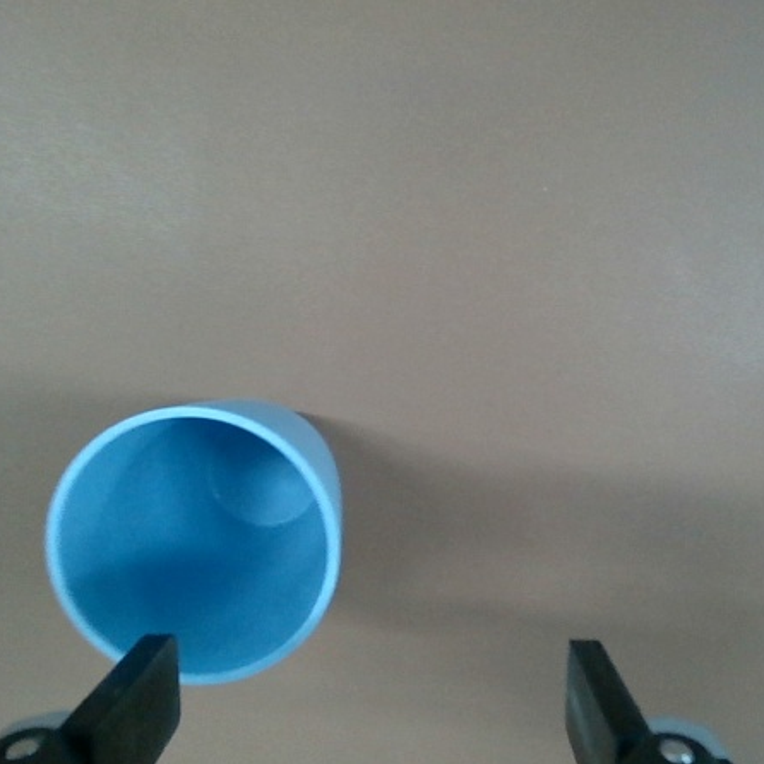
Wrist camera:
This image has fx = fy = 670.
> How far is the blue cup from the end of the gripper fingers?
Approx. 12.9 centimetres
